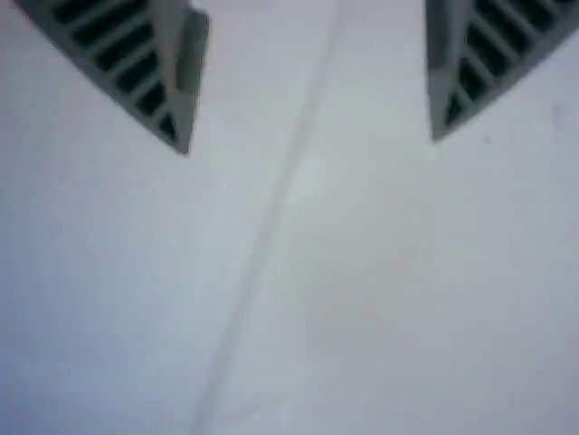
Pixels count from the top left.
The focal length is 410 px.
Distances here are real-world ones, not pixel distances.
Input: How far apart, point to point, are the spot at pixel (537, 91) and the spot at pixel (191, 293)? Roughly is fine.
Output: 6in
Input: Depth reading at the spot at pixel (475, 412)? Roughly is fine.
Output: 7in
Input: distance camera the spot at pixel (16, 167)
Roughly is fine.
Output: 6in
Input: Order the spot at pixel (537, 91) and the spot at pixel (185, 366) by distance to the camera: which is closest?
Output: the spot at pixel (537, 91)
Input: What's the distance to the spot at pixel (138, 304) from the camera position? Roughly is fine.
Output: 7in
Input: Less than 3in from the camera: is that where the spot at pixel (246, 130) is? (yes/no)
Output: no
